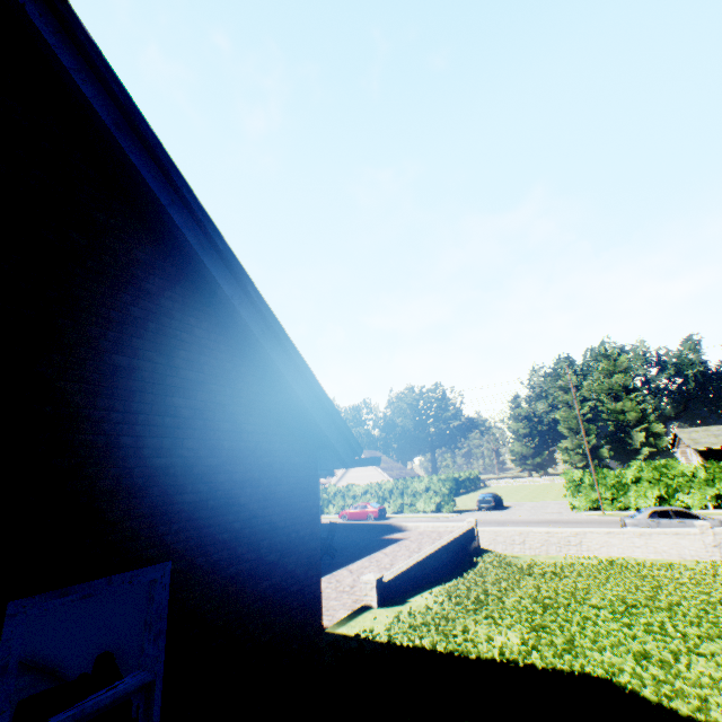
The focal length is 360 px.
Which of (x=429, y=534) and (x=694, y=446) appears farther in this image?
(x=694, y=446)

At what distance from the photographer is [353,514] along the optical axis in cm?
3597

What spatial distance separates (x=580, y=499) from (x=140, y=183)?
36824 millimetres

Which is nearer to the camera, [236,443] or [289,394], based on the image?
[236,443]

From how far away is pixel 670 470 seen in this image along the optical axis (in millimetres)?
28094

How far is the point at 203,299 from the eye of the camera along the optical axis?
12.8 ft

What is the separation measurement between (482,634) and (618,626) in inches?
101

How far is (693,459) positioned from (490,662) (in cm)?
4975

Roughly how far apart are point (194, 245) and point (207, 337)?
981 mm

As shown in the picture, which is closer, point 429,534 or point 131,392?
point 131,392

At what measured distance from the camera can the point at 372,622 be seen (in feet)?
26.0

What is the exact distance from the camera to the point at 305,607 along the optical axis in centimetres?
424

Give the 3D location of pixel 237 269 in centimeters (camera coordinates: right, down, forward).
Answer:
(-123, -92, 360)

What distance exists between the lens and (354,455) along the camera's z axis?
16.0ft

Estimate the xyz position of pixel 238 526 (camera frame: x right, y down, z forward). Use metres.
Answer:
(-1.25, 1.69, 3.69)

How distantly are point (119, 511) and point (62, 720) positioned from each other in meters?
1.21

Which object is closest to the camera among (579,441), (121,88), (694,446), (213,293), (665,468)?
(121,88)

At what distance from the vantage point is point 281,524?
420 centimetres

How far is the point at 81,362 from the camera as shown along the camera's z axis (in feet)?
9.14

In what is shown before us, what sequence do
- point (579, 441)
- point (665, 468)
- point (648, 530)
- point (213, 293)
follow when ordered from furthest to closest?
1. point (579, 441)
2. point (665, 468)
3. point (648, 530)
4. point (213, 293)

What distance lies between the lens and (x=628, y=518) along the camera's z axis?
18922 mm

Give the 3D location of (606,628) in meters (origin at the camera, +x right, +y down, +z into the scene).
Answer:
(4.59, 5.01, 6.75)

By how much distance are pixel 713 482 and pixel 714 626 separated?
29.6 m
